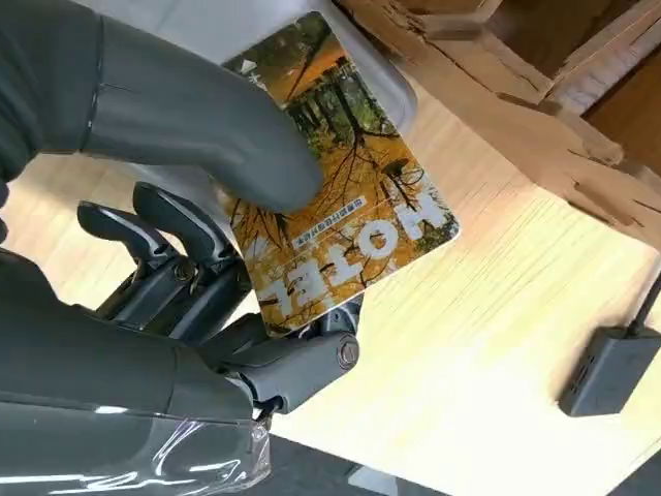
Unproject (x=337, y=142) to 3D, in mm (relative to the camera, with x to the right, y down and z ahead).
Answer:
(2, -29, 122)

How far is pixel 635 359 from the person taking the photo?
1.016 feet

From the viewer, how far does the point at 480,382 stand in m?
0.294

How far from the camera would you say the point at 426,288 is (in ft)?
0.780

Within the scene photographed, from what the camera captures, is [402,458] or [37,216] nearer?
[37,216]

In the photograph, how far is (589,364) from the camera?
1.019 ft

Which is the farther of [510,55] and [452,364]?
[452,364]

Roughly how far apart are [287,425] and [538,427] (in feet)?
0.683

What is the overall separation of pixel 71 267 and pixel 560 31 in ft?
0.656

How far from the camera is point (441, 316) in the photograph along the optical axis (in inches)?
9.92

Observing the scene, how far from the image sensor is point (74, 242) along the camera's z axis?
0.573 feet

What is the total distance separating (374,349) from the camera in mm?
247

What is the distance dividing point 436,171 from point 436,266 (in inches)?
2.04

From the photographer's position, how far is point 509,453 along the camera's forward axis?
346mm

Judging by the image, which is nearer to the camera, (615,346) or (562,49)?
(562,49)

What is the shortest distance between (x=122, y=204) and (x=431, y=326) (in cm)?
17.1

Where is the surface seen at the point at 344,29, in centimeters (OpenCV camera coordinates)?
(0.5, -7.4, 15.3)
